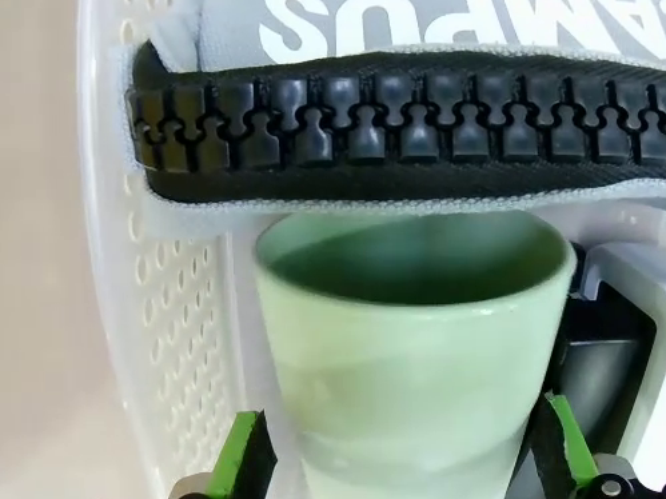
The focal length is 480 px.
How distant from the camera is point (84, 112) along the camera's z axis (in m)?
0.182

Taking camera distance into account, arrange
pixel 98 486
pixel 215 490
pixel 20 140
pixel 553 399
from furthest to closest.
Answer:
pixel 98 486 > pixel 20 140 > pixel 553 399 > pixel 215 490

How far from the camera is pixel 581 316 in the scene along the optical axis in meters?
0.131

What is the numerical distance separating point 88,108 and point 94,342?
0.109m

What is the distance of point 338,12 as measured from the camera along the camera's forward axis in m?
0.162

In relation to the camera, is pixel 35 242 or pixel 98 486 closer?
pixel 35 242

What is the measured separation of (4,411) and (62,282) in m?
0.107

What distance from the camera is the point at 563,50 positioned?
15.7cm

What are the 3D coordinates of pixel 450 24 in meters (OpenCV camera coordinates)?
(0.041, -0.083, 0.160)

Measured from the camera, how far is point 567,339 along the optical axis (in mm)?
124

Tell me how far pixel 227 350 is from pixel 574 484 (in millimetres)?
158

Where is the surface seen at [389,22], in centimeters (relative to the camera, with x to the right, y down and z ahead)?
(1.9, -8.3, 16.2)

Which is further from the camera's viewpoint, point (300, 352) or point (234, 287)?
point (234, 287)

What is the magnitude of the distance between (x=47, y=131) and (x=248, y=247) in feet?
0.351

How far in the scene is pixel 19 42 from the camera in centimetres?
17.3

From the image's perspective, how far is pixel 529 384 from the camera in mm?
111

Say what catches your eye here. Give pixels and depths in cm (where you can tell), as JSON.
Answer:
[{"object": "black zipper", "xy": [470, 124]}, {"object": "cup", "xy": [410, 371], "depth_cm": 10.1}]

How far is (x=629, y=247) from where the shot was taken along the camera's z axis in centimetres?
15.5
